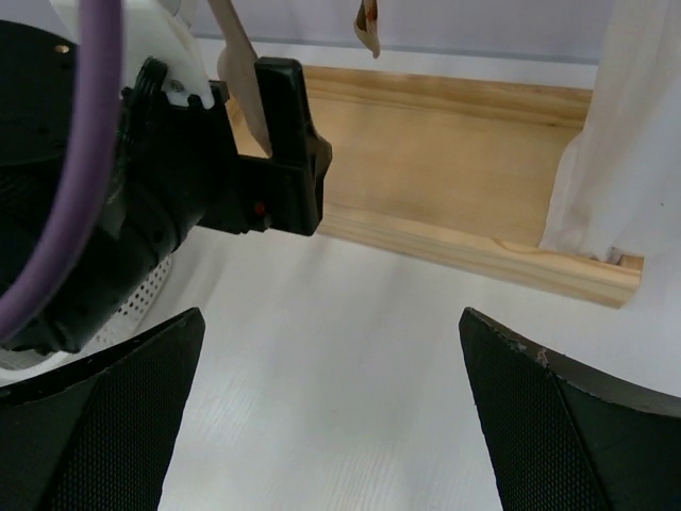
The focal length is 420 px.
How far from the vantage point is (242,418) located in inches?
16.70

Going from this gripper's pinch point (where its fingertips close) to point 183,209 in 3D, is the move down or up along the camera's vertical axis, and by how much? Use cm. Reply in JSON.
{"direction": "up", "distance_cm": 4.4}

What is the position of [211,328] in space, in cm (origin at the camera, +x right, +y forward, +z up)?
(-15.0, 48.4, -8.1)

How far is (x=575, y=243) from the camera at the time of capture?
39.8cm

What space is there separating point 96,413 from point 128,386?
0.012 meters

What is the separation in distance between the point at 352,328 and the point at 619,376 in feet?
0.821

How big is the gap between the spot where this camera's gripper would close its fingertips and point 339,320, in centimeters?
30.7

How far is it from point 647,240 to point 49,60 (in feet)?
1.229

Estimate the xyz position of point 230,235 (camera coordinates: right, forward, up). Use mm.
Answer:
(-144, 544, 30)

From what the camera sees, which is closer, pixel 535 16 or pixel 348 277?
pixel 348 277

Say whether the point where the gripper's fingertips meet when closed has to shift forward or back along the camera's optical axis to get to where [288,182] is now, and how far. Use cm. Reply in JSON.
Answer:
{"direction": "forward", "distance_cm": 8.0}

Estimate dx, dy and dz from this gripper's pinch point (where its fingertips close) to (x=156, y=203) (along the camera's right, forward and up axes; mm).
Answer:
(-79, 37, 45)

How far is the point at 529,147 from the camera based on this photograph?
50.3 centimetres

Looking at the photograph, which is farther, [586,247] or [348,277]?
[348,277]

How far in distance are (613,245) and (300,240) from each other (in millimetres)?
326

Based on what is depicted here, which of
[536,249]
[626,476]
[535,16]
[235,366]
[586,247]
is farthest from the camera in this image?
[535,16]

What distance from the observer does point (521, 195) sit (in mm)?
474

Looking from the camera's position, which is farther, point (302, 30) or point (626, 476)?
point (302, 30)

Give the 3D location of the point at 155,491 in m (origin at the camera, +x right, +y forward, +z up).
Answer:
(-0.050, 0.111, -0.063)

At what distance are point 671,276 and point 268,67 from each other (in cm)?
42.2

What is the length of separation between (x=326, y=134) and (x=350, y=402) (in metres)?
0.367

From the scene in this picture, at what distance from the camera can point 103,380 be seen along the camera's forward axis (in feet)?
0.281

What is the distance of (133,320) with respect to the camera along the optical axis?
488 mm

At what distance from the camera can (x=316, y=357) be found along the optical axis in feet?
1.440

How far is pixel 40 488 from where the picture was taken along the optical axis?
0.068m

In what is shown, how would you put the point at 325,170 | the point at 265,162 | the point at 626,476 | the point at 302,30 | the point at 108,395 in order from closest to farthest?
the point at 626,476
the point at 108,395
the point at 265,162
the point at 325,170
the point at 302,30

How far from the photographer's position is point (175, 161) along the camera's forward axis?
0.645ft
